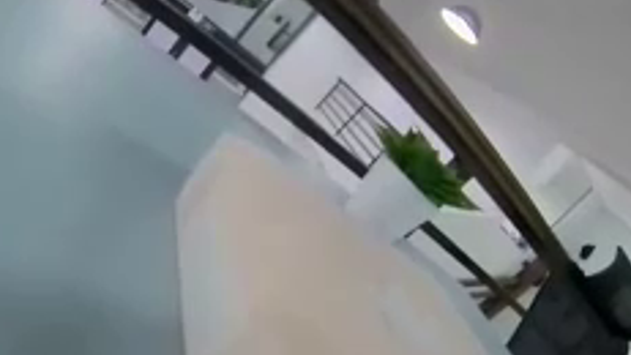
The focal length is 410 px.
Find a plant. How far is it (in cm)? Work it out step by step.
Location: (411, 154)
Edge pixels: (388, 130), (467, 209)
Size in the image = √((467 − 388)² + (209 − 130)²) = 112 px
Real size ≈ 14.0 cm
Distance from the camera = focal length × real size / size in the image = 410 × 14.0 / 112 = 51.2 cm
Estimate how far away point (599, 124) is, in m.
3.232
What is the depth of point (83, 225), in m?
0.177
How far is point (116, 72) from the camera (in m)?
0.344
